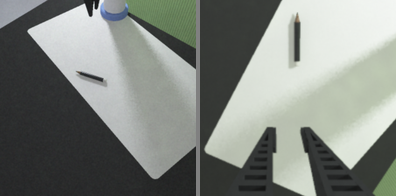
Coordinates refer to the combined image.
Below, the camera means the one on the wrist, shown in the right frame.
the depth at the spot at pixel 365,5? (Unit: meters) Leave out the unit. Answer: 0.319
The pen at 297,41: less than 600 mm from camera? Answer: Yep
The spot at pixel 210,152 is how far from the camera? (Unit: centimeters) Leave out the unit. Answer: 40.7
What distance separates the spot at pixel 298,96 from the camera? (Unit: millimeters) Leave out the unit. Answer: 373
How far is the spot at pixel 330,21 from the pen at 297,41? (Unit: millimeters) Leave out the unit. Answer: 61
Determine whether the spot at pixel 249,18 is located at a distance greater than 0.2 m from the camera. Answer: Yep
